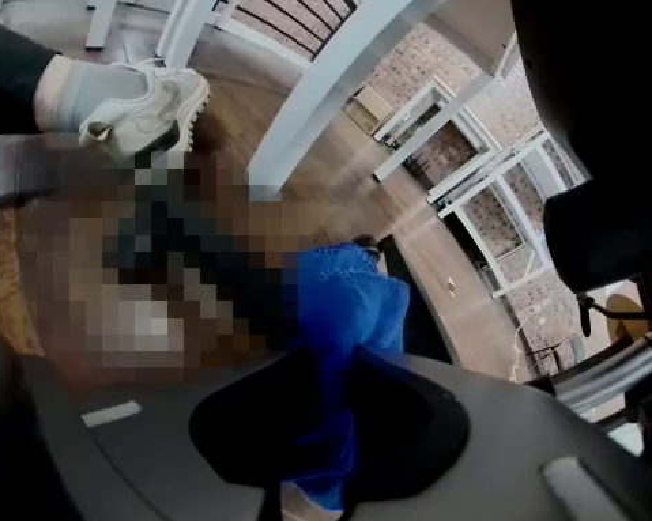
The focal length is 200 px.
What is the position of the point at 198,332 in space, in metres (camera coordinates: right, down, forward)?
(-0.136, 0.078, 0.195)

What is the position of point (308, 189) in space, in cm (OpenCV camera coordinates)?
(-4.3, -16.9, 47.2)

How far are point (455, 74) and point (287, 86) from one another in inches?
74.38

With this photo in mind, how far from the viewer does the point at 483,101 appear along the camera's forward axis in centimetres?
137.9

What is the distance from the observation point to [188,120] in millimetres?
224

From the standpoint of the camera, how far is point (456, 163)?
177.1cm

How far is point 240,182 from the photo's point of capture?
1.109 ft

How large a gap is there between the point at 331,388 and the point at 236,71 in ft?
3.37

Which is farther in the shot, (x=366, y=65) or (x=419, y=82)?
(x=419, y=82)

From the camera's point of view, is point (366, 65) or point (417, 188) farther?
point (417, 188)

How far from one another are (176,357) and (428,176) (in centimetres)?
239.9

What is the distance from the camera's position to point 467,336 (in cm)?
69.2

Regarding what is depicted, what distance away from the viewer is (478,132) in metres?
1.21

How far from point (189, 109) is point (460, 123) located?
191.5cm

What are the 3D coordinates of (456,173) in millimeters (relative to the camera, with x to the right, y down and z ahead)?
(1314, -858, 1732)

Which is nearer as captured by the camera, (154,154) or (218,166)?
(154,154)

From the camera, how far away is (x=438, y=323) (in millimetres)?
223

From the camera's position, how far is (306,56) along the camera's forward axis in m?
1.71

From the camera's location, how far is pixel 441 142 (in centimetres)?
175.1

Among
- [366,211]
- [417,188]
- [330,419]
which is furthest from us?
[417,188]

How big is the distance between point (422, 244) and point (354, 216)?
460mm

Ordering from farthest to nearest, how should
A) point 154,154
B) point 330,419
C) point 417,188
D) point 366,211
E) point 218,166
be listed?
1. point 417,188
2. point 366,211
3. point 218,166
4. point 154,154
5. point 330,419

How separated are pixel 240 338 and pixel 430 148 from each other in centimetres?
237.3
